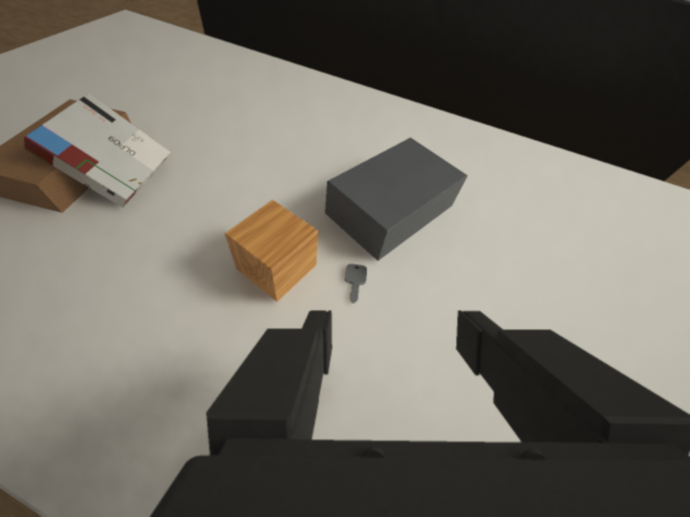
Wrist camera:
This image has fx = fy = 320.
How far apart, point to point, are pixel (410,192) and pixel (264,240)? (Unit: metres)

0.14

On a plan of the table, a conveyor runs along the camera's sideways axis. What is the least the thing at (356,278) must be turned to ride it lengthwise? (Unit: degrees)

84

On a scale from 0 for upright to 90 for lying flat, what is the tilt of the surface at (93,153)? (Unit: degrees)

52

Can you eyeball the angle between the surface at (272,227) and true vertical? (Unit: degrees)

90

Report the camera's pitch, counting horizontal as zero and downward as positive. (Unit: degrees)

54

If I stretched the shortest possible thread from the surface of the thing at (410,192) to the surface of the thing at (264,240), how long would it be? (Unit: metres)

0.05

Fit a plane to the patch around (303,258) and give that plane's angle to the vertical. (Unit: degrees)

0

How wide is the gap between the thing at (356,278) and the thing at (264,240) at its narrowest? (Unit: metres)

0.03

